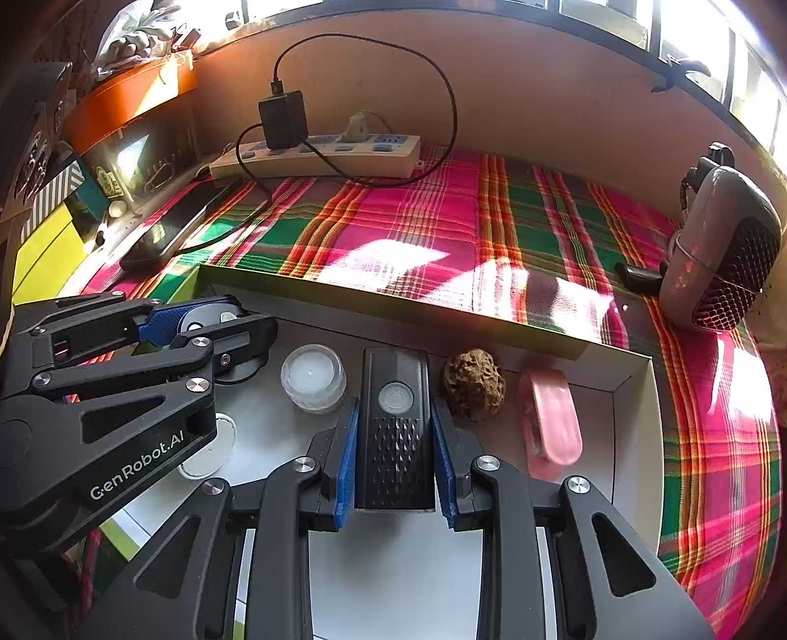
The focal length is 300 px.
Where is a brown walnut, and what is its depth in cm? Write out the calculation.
Pixel: (473, 382)
Edge pixels: (444, 395), (502, 376)
Apparent span = sqrt((502 - 444)^2 + (395 - 376)^2) = 61 px
Actual span: about 2.4 cm
Depth = focal length * actual span / apparent span = 300 * 2.4 / 61 = 11.8 cm
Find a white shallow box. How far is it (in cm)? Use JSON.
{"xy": [635, 393], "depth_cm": 10.7}
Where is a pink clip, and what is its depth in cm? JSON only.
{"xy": [551, 423], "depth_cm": 10.0}
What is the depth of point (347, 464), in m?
0.08
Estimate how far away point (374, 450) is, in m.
0.10
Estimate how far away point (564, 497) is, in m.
0.06
